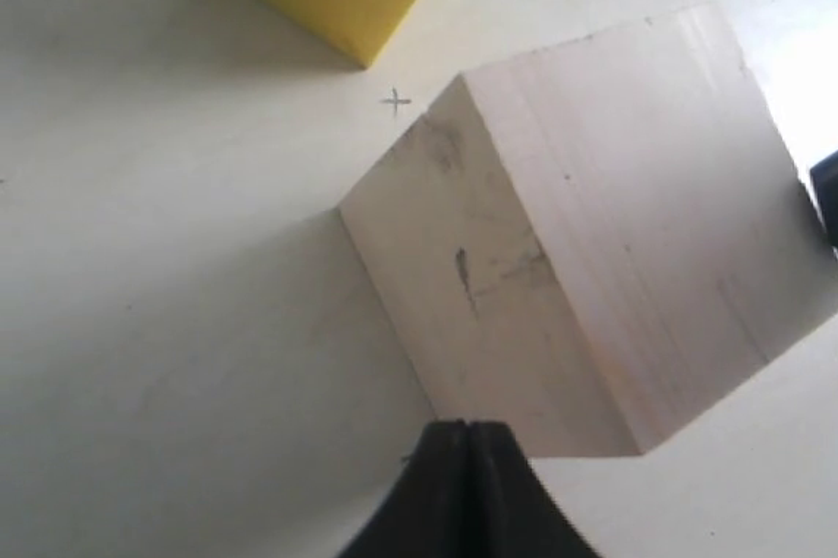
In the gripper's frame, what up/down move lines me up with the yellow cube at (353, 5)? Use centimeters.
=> up by 7.3 centimeters
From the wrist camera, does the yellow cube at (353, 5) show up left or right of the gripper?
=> left
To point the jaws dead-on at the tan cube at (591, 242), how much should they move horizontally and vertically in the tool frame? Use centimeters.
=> right by 2.0 centimeters; up by 3.5 centimeters
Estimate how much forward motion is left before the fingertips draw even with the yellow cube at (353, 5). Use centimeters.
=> 10.6 centimeters
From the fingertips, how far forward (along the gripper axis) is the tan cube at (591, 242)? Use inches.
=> 0.7 inches
